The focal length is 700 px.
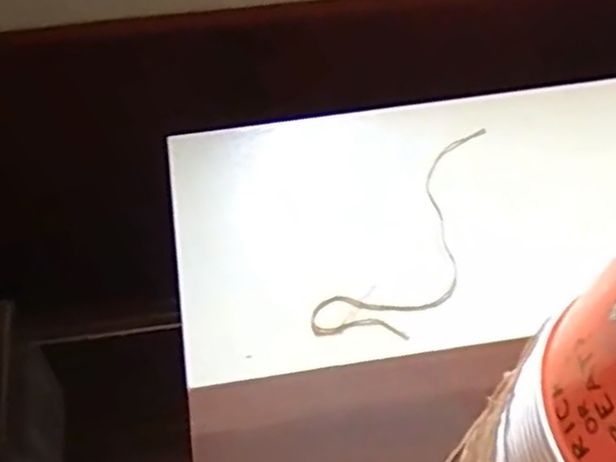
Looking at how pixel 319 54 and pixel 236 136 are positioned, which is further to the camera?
pixel 319 54

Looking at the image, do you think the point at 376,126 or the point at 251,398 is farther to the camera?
the point at 376,126

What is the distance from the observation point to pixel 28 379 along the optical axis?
1.163m

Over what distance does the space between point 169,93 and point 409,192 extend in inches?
18.82

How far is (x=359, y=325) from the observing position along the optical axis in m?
0.591

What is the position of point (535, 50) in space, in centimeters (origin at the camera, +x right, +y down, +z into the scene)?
(33.2, -26.4, 103.1)

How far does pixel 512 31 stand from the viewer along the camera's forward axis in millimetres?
1016

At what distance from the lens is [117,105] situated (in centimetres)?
100.2

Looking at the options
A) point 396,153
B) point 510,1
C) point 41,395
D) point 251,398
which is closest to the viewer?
point 251,398

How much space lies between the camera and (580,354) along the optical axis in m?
0.332

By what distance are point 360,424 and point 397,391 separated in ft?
0.133

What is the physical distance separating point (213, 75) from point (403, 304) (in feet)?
1.803

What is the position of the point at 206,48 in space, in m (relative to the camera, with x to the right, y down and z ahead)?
(-0.141, -0.253, 0.964)

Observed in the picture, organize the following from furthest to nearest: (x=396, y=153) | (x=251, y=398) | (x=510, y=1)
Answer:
(x=510, y=1)
(x=396, y=153)
(x=251, y=398)

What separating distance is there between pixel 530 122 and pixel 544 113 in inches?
0.76

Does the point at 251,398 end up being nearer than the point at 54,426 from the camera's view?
Yes

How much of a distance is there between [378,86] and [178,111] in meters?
0.308

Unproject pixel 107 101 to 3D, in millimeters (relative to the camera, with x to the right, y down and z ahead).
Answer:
(-290, -187, 1001)

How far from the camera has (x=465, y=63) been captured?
1.055 m

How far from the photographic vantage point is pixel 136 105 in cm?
102.6

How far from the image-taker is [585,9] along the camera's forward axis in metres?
0.988

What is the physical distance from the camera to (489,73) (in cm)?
106.4

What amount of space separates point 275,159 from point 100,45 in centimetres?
36.8
